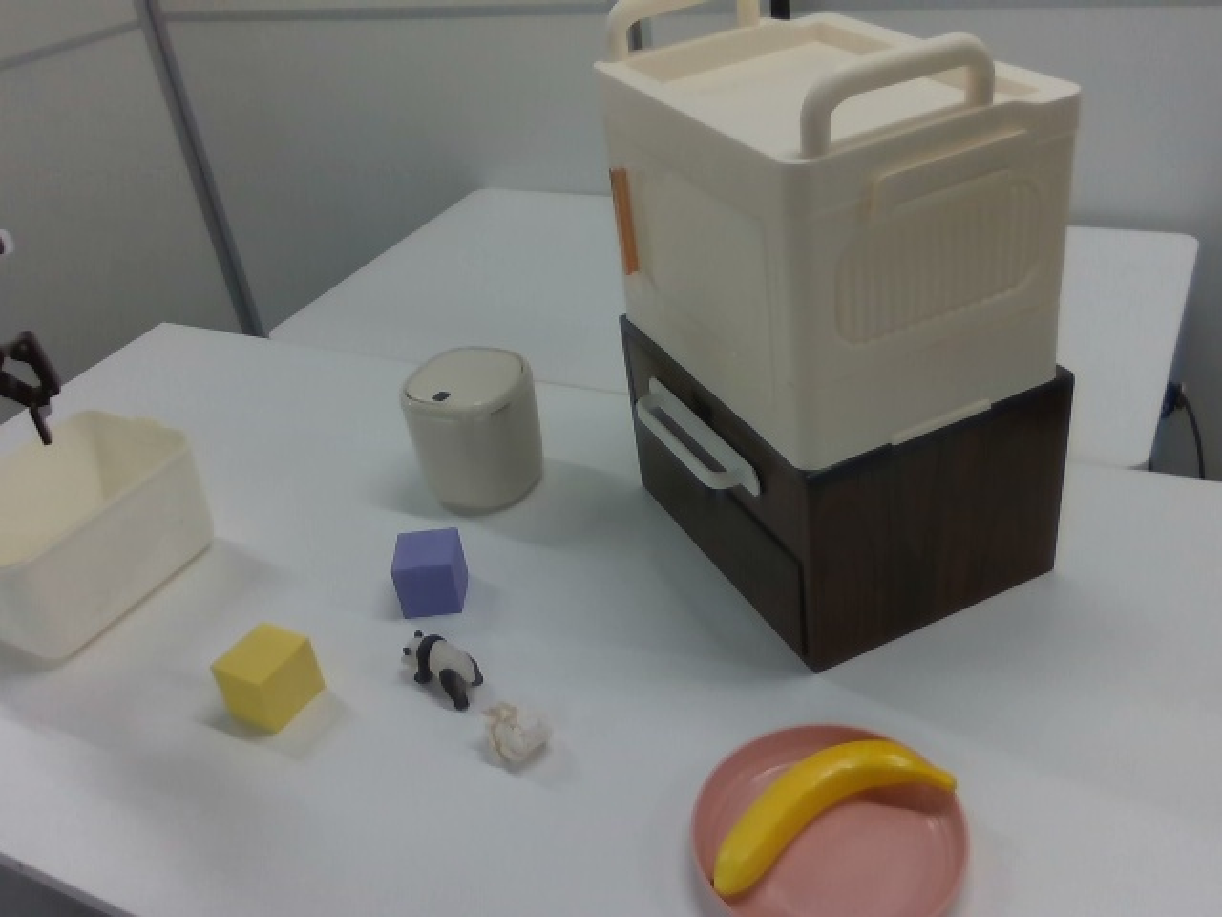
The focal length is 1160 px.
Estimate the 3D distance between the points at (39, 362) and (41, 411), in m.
0.051
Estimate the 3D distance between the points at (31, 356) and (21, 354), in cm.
0.8
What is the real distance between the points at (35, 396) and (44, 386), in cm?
1.4
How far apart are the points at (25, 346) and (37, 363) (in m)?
0.019
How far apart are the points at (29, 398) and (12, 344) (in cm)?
5.1
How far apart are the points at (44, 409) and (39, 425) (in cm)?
1.5
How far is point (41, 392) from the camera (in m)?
1.074
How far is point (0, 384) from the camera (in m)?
1.049
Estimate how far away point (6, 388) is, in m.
1.052
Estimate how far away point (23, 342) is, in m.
1.047
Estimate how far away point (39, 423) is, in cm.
108.0
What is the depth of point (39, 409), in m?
1.079
